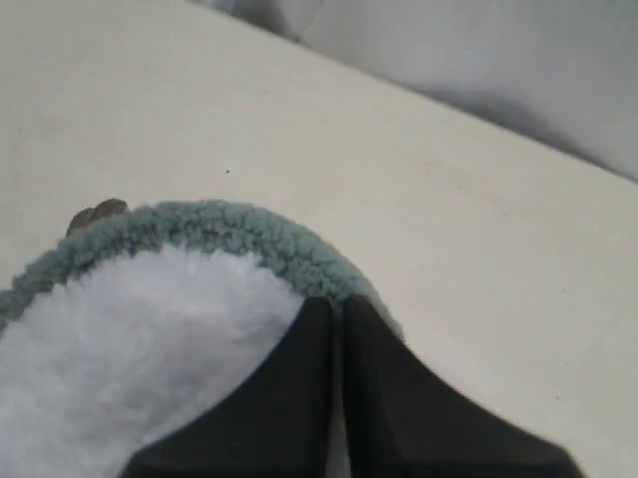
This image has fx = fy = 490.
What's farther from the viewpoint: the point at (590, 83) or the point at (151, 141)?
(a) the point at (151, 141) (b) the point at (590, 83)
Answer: a
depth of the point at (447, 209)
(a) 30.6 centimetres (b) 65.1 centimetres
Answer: a
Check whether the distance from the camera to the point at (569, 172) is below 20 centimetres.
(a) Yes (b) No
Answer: b
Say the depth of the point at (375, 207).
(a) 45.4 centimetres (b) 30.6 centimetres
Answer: b
